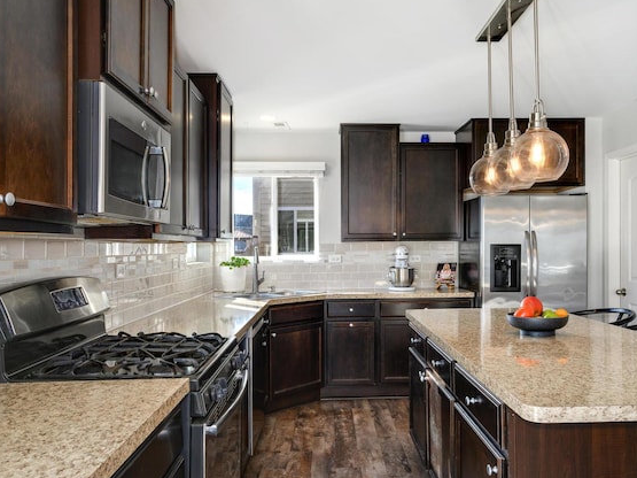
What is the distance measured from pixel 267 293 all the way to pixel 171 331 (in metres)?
2.00

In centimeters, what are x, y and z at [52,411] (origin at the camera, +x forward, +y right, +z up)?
(115, -63, -41)

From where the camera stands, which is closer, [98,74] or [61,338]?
[98,74]

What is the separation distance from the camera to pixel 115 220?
5.17 feet

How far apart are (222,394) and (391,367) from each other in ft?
8.38

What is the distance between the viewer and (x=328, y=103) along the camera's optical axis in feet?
12.3

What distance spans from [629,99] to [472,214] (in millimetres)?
1490

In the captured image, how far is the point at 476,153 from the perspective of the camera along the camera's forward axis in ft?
13.2

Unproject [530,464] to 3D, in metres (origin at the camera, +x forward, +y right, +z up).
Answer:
(1.26, 0.57, -0.61)

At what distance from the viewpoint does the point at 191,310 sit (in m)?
3.00

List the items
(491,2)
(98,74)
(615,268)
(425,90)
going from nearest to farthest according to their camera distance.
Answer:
1. (98,74)
2. (491,2)
3. (425,90)
4. (615,268)

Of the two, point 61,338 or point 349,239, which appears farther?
point 349,239

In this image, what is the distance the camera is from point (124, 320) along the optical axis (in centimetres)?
236

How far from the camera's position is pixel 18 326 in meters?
1.46

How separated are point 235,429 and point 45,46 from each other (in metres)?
1.53

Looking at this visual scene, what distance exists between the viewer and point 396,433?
3.24 meters

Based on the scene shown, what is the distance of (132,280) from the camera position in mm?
2487

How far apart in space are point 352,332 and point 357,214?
1.07m

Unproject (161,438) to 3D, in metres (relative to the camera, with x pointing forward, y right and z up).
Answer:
(1.24, -0.40, -0.51)

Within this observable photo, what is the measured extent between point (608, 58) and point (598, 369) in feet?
7.14

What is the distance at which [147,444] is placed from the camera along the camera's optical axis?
1.13m

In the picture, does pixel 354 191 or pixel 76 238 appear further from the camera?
pixel 354 191

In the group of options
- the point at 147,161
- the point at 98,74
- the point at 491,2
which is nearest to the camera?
the point at 98,74
